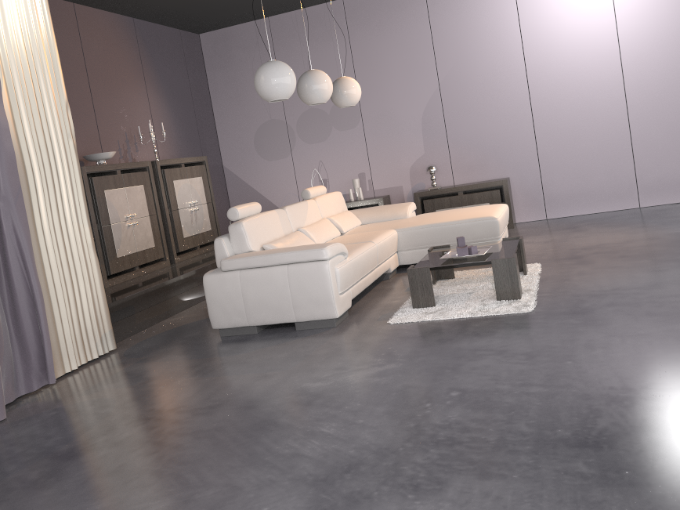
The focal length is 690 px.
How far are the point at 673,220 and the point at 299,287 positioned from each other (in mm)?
3969

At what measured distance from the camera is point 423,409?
2865 millimetres

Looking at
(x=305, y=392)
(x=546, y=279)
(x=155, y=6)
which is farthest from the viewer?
(x=155, y=6)

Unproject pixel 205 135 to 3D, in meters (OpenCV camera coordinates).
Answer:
(-1.73, -1.54, 8.84)

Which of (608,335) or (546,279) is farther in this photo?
(546,279)

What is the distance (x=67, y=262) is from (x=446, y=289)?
8.58 ft

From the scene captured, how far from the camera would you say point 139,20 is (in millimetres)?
7691

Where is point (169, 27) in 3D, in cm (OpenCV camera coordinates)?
(-207, -275, 828)

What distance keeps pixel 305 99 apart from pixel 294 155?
3.16 meters

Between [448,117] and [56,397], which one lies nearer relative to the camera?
[56,397]

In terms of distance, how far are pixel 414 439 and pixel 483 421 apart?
0.90 ft

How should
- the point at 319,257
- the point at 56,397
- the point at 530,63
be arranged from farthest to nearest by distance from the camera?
the point at 530,63 > the point at 319,257 > the point at 56,397

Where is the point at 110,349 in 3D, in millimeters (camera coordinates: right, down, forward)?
(-1604, 657, 4877)

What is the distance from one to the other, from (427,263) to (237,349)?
1395 mm

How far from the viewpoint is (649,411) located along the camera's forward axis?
98.0 inches

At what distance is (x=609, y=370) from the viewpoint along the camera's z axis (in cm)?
295

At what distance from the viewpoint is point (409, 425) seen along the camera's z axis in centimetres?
273

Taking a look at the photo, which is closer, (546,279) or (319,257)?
(319,257)

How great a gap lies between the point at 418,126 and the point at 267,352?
15.9 ft

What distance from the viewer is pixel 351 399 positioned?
313 centimetres

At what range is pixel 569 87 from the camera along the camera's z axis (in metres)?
7.73

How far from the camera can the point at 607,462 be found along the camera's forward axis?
218 cm

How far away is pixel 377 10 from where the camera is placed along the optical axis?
323 inches
